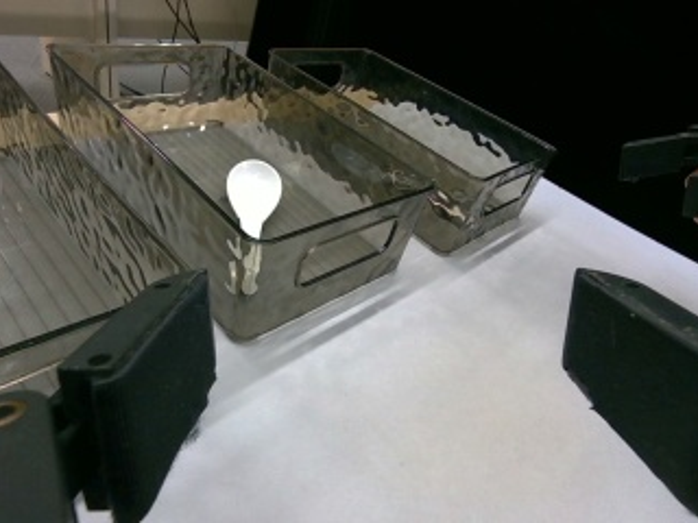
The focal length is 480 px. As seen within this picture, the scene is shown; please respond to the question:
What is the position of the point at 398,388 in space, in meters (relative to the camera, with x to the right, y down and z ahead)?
(0.029, 0.075, 0.278)

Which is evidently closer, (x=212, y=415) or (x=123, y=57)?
(x=212, y=415)

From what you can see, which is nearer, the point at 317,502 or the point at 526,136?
the point at 317,502

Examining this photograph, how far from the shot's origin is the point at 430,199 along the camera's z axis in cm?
38.6

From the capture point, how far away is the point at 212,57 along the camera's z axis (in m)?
0.43

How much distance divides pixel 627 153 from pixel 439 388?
0.658ft

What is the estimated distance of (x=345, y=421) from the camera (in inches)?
9.94

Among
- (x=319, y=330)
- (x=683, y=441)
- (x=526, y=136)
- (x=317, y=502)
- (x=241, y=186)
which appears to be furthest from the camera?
(x=526, y=136)

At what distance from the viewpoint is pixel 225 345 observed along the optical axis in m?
0.27

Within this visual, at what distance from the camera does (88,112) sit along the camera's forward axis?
1.055 feet

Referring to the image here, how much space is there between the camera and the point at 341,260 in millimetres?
355

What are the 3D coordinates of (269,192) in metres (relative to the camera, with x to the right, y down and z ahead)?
(-0.062, -0.054, 0.372)

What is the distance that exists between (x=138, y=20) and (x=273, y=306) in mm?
1485

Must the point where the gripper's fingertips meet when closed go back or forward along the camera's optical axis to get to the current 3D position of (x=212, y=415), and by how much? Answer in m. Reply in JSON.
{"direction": "forward", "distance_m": 0.123}

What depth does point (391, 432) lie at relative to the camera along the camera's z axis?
254mm

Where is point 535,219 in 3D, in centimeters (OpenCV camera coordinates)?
(19.8, -4.5, 49.9)

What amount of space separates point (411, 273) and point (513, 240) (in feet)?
0.46

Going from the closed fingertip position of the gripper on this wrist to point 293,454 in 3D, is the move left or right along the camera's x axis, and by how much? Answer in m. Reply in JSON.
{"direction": "left", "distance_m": 0.038}

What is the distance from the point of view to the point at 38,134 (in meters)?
0.28

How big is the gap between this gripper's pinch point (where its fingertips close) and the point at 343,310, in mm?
206

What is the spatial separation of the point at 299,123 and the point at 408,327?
19.8cm

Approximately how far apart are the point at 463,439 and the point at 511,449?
1.13 inches

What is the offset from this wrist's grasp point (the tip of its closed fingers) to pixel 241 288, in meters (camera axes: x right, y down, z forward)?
(-0.067, 0.007, 0.137)

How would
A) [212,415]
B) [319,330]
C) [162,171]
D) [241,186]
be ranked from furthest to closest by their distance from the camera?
[241,186], [319,330], [162,171], [212,415]

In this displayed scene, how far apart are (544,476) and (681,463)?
8.34 inches

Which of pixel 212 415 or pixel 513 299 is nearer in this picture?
pixel 212 415

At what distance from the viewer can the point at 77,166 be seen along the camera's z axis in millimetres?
253
